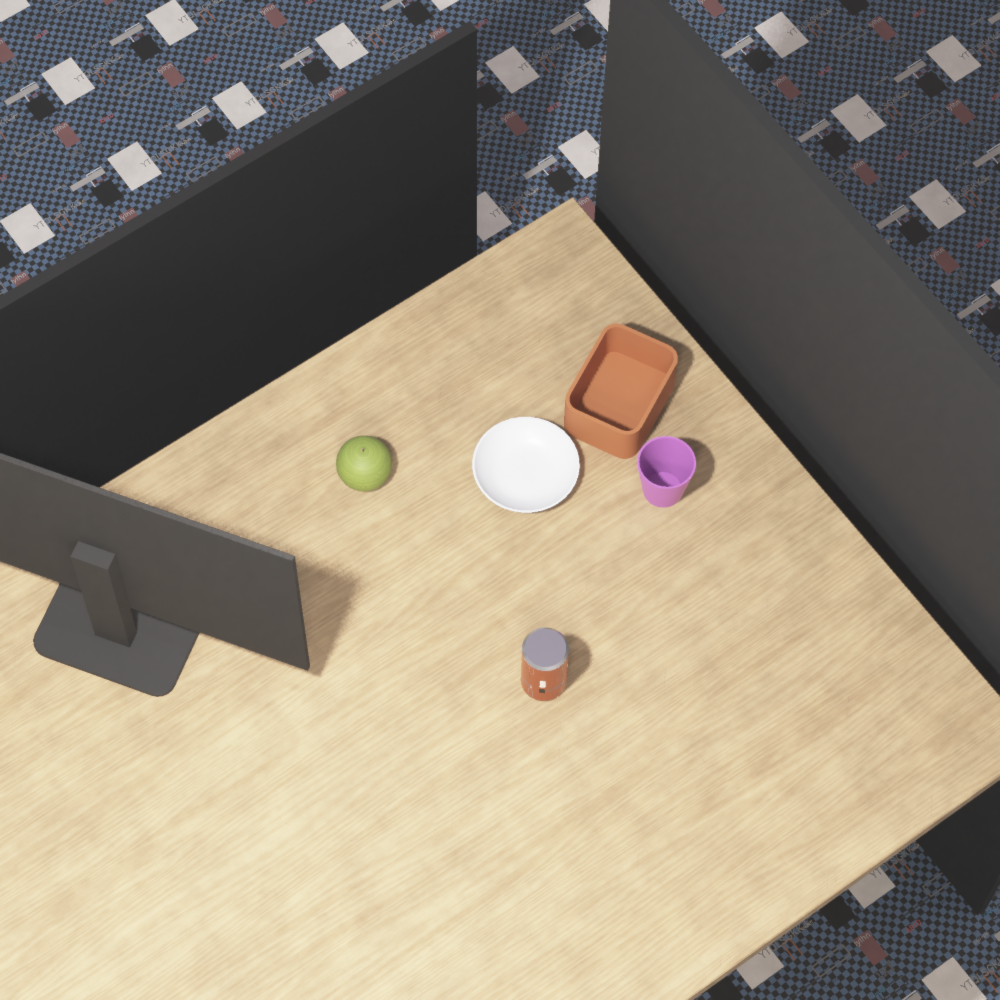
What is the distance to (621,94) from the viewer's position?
4122mm

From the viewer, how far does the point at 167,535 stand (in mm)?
3653

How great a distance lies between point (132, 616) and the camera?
3967 millimetres

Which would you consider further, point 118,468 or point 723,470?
point 118,468

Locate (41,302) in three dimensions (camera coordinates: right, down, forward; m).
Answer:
(-0.687, -0.296, 4.177)

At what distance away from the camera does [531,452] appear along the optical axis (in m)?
4.160

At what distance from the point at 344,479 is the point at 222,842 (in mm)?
569

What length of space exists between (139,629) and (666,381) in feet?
2.806

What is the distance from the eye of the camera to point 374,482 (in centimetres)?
408.6

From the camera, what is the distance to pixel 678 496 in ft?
13.435

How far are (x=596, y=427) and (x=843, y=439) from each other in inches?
14.42

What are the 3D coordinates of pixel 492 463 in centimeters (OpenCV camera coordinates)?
(-1.1, -5.4, 414.7)

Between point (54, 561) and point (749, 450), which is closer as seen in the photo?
point (54, 561)

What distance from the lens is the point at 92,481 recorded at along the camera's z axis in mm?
4723

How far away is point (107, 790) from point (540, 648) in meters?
0.643

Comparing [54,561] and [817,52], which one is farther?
[817,52]

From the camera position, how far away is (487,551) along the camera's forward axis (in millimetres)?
4092
